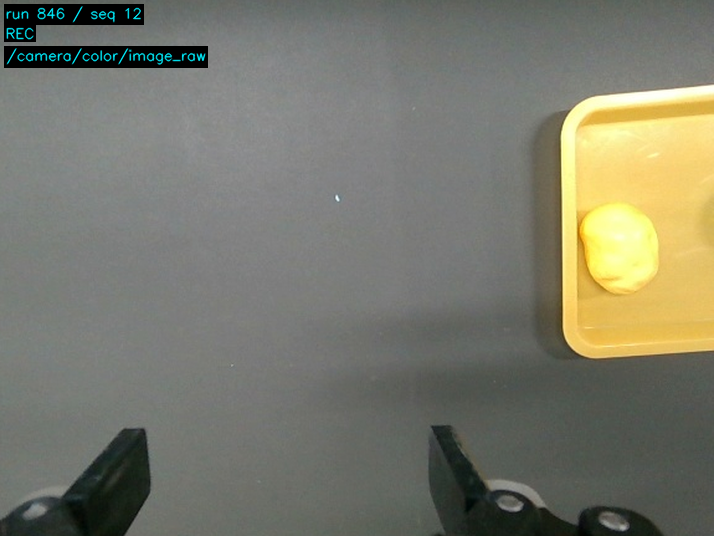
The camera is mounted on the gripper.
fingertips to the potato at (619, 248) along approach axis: 30.3 cm
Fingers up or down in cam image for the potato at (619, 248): up
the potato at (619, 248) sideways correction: right 29.8 cm
